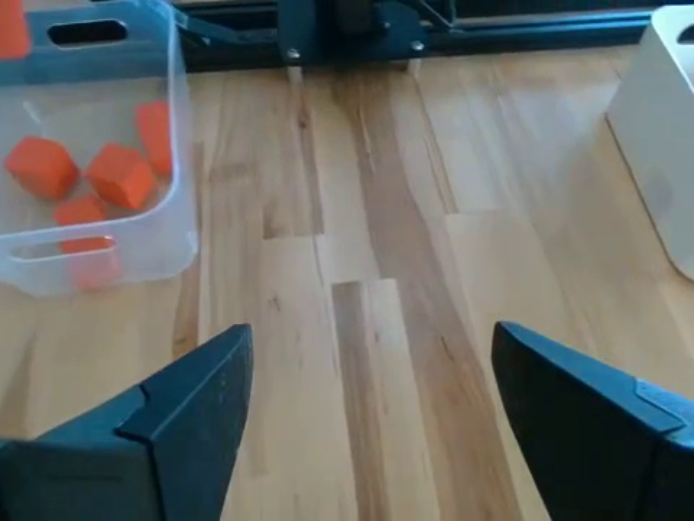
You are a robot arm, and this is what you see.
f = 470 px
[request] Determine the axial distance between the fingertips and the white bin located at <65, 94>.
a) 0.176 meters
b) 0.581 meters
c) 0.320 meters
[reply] c
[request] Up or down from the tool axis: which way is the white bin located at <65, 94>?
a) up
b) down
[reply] a
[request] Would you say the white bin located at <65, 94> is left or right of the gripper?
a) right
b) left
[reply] b
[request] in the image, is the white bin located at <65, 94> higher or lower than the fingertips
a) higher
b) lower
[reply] a
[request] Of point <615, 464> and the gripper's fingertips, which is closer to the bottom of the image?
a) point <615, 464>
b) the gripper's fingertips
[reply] a
